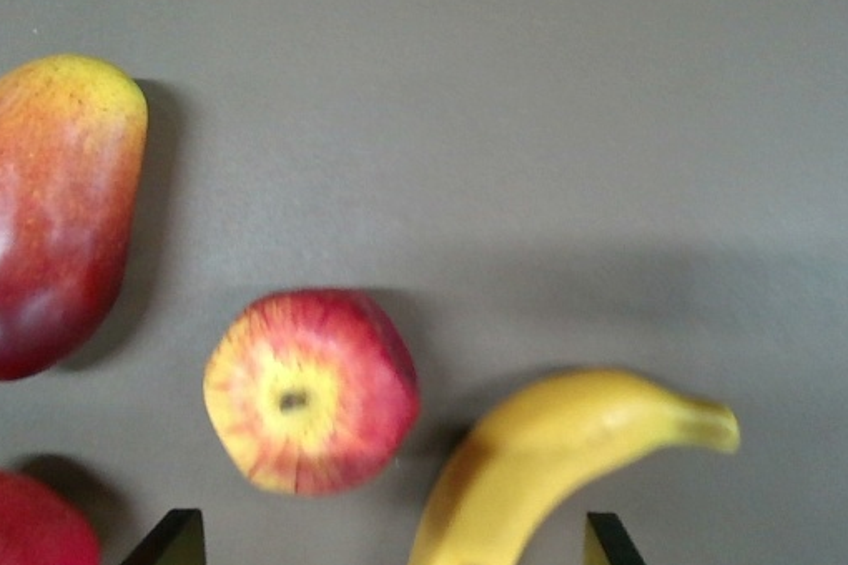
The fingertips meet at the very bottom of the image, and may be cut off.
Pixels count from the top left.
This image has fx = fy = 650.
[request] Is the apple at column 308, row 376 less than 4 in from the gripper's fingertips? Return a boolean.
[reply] True
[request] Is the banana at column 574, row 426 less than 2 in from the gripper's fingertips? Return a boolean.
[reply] False
